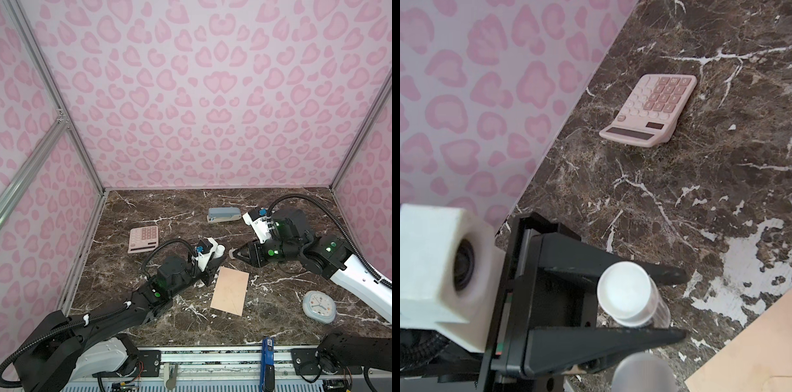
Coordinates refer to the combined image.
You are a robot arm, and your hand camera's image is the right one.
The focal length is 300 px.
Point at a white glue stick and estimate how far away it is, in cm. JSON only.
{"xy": [625, 291], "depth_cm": 12.8}
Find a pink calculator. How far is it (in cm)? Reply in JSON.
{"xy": [647, 109], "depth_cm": 49.3}
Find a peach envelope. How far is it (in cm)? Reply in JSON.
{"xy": [789, 386], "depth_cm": 29.2}
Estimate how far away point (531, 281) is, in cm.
16.1
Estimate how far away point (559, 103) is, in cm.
71.3
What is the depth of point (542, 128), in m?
0.711
